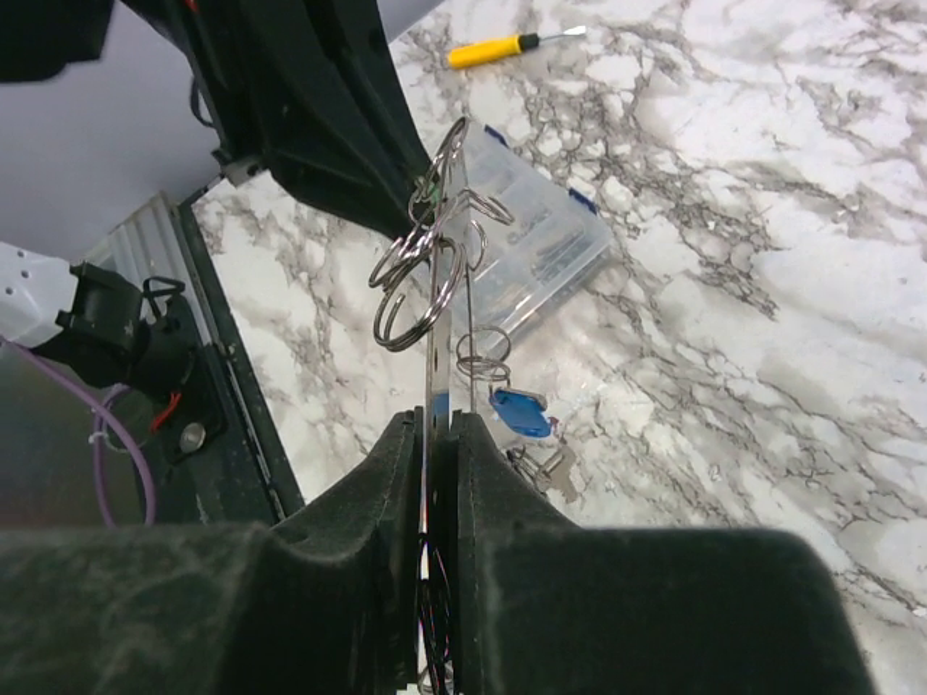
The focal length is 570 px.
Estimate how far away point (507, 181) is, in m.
0.494
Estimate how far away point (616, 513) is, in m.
0.383
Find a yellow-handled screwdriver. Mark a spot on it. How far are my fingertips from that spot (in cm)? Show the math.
Where the fingertips would meet: at (445, 426), depth ~ 14.9 cm
Yellow-handled screwdriver: at (497, 49), depth ~ 59.1 cm
Ahead = object depth - fingertip depth = 59.1 - 14.9 = 44.2 cm
Right of the fingertips ~ 3.7 cm
Down from the fingertips ~ -33.6 cm
Total distance = sqrt(ahead**2 + right**2 + down**2) = sqrt(44.2**2 + 3.7**2 + (-33.6)**2) = 55.6 cm
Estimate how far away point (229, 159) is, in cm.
23.9
